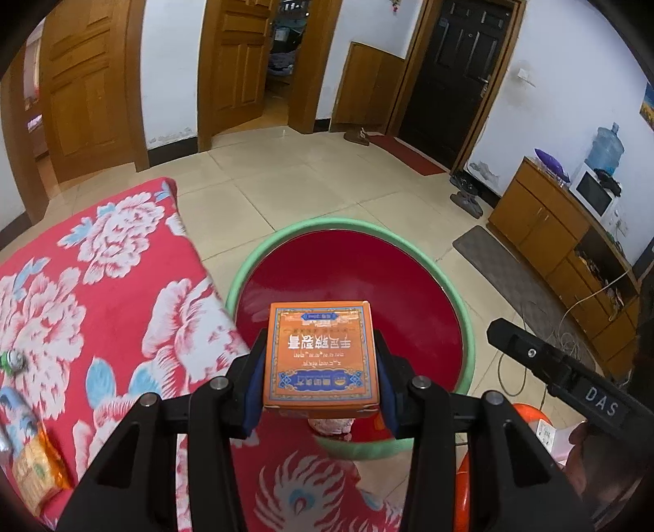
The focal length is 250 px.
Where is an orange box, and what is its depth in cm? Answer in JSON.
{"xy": [322, 356], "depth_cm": 9.4}
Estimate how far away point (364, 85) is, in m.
1.77
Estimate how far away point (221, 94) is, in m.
1.46
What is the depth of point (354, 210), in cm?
126.0
